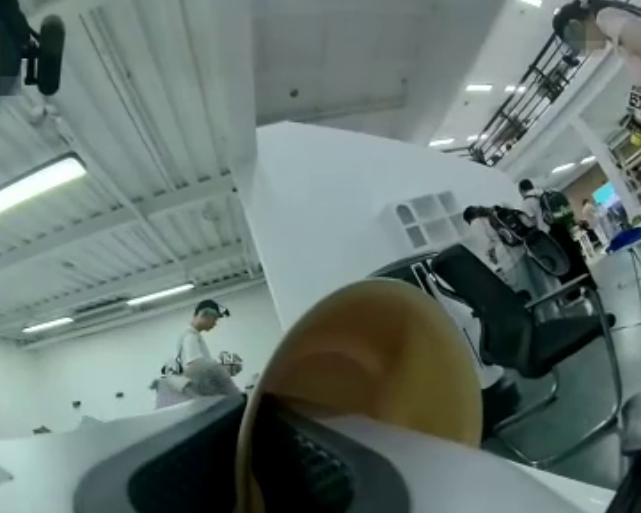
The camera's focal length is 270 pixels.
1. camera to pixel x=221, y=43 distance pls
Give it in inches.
46.3
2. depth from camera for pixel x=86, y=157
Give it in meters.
1.402
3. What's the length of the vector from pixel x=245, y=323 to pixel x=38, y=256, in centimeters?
330.0
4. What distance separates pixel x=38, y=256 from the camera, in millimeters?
1873
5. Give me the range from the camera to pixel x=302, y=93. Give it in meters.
5.436
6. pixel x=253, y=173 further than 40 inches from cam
yes
